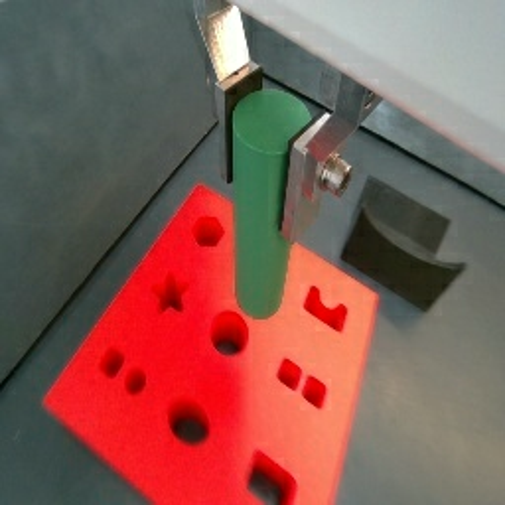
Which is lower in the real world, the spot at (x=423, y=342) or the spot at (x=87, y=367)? spot at (x=423, y=342)
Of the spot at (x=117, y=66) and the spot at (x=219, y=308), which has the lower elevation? spot at (x=219, y=308)
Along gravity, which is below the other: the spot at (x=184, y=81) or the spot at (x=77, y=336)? spot at (x=77, y=336)
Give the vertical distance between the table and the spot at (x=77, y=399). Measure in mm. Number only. 50
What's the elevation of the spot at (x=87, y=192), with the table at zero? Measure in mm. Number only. 46
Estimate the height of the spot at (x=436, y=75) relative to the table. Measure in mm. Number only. 289
